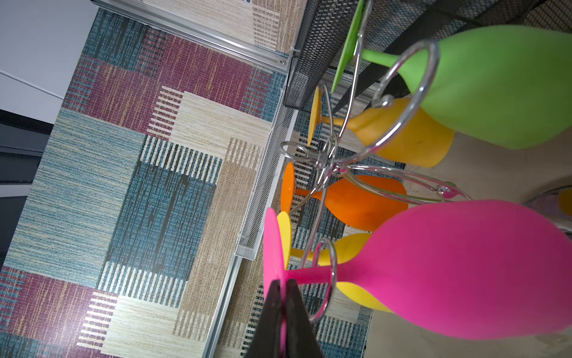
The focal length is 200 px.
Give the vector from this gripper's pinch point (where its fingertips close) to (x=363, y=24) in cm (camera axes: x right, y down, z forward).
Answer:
(6.1, -16.0, 5.8)

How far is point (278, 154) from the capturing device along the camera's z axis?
563 mm

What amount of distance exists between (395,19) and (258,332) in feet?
1.665

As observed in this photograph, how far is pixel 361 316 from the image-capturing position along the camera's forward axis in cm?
61.2

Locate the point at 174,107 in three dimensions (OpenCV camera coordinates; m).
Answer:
(-0.301, -0.179, 0.559)

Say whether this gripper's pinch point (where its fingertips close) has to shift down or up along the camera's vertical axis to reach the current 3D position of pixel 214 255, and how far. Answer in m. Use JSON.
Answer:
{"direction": "down", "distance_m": 0.154}

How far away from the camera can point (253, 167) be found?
23.08 inches

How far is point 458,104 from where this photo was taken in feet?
0.513

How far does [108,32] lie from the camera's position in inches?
21.34

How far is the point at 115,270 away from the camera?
525mm

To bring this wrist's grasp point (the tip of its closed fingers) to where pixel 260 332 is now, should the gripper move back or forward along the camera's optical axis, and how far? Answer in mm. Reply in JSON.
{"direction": "back", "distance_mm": 31}

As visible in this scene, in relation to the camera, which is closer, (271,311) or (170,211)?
(271,311)

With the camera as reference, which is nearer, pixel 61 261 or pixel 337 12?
pixel 337 12

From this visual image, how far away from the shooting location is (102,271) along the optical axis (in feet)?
1.709

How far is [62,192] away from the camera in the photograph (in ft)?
1.684

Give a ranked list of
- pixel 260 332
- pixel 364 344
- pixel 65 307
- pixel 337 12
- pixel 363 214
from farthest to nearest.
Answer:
1. pixel 364 344
2. pixel 65 307
3. pixel 363 214
4. pixel 337 12
5. pixel 260 332

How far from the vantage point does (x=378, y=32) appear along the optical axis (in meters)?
0.418

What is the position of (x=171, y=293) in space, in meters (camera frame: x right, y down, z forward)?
(-0.301, 0.294, 0.543)

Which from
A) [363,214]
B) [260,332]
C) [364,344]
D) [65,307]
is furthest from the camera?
[364,344]

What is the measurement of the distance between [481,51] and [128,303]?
0.774 meters

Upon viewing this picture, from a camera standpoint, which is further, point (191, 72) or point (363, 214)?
point (191, 72)

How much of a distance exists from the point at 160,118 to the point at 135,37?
0.714 feet

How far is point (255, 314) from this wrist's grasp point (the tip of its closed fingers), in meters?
0.579

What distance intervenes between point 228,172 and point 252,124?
14.7 centimetres

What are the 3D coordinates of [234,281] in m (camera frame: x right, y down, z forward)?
(-0.131, 0.261, 0.541)

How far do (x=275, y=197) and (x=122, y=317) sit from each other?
0.495 metres

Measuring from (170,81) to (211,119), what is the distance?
145 mm
